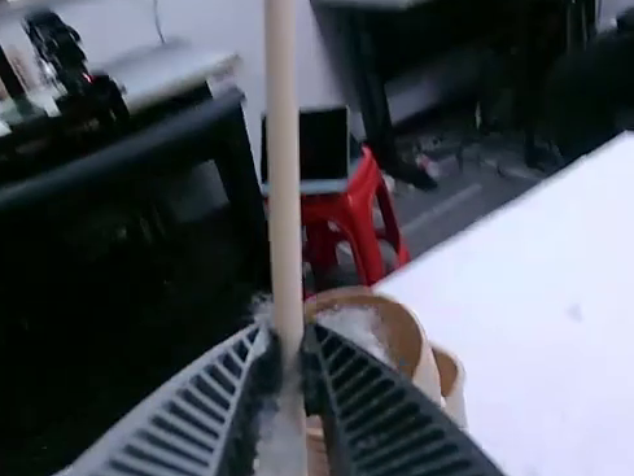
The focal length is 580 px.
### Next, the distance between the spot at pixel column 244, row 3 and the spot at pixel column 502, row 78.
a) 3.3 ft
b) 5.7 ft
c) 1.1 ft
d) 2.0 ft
a

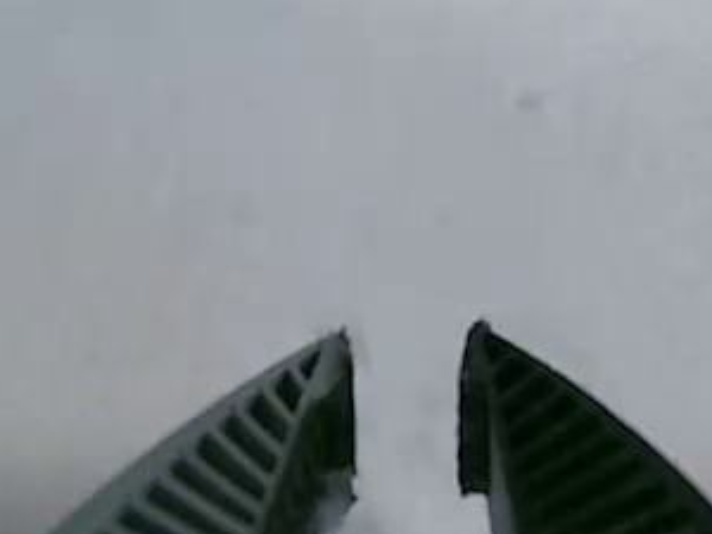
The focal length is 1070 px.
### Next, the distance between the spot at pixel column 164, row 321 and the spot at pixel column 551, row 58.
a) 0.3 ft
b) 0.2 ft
a

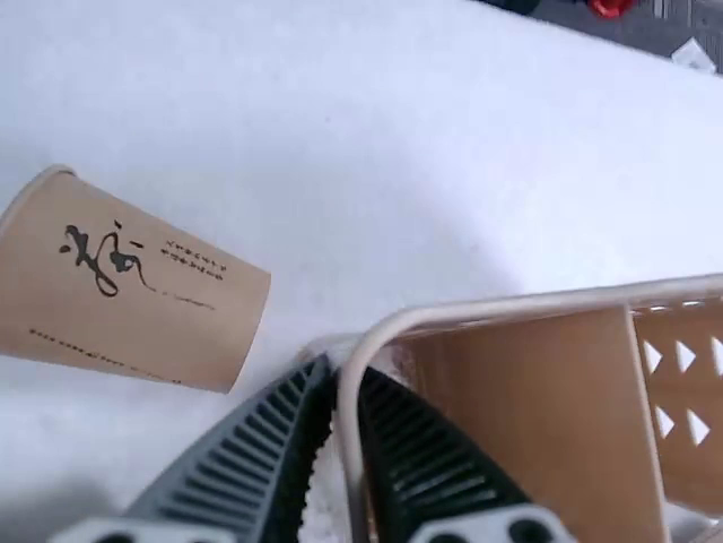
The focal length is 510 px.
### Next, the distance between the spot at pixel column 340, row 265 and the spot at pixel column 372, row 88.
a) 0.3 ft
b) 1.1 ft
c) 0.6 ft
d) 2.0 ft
a

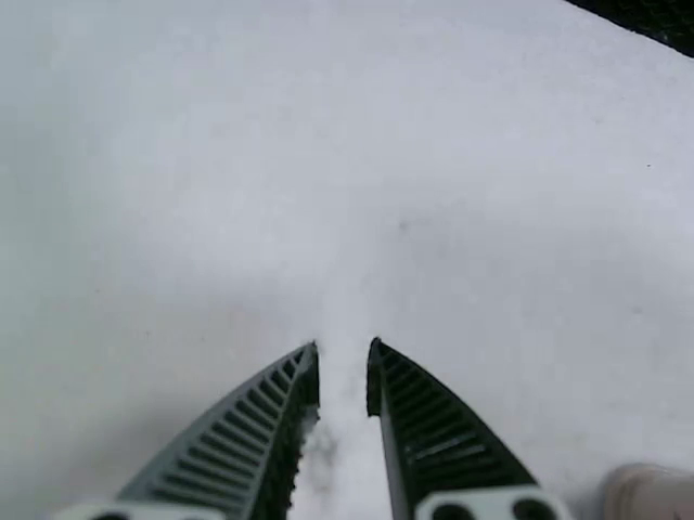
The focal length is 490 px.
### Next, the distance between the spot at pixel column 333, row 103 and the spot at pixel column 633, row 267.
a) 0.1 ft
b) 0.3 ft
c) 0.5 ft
c

